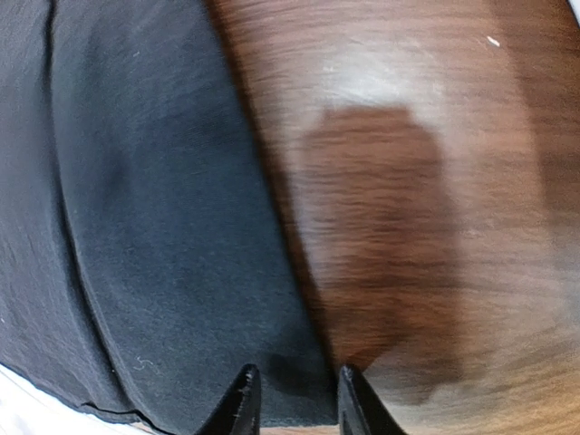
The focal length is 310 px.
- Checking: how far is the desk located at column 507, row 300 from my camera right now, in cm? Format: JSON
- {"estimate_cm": 7.6}
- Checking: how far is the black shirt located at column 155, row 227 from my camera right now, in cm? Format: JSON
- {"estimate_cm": 9.8}
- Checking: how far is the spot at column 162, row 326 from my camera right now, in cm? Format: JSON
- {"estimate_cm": 10.8}
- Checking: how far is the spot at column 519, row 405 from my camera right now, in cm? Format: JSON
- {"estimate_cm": 8.2}
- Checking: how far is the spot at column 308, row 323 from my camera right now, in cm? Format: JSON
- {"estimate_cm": 9.3}
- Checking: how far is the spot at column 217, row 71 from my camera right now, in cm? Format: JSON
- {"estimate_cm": 8.1}
